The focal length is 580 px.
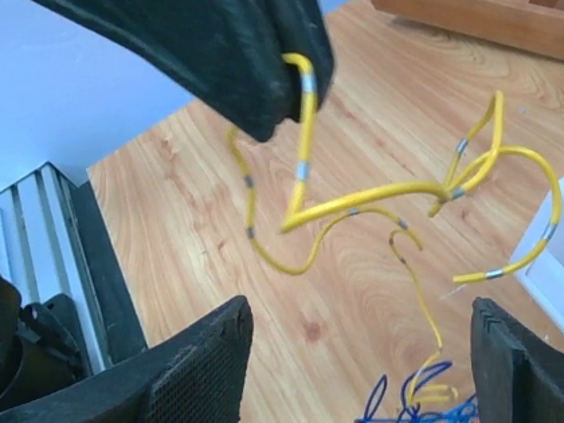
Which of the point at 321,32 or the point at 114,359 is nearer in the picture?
the point at 321,32

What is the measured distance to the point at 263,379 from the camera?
409 millimetres

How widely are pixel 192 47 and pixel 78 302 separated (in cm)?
48.3

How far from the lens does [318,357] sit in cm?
40.0

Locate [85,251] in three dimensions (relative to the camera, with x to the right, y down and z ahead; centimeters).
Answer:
(-18.7, 4.0, 60.2)

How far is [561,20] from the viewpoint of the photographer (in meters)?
0.424

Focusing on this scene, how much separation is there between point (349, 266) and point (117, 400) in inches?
14.17

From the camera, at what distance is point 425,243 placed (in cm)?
41.9

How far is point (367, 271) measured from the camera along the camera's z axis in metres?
0.427

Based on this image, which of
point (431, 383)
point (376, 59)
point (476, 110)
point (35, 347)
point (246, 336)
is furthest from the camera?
point (376, 59)

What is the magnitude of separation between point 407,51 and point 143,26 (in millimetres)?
503

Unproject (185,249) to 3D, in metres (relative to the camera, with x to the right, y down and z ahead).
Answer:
(-0.080, 0.033, 0.525)

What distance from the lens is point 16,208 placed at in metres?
0.672

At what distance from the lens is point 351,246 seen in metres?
0.448

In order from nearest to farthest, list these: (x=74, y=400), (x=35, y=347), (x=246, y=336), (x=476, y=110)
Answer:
(x=74, y=400) < (x=246, y=336) < (x=35, y=347) < (x=476, y=110)

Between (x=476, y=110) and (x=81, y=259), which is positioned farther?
(x=81, y=259)

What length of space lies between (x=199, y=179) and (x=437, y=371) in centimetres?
31.2

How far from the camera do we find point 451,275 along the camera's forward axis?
393mm

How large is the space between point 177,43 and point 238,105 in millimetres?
13

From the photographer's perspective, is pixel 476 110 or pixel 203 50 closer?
pixel 203 50

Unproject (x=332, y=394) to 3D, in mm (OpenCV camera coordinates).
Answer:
(34, 121, 379)

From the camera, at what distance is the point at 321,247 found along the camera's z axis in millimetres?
459

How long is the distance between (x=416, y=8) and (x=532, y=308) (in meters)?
0.318
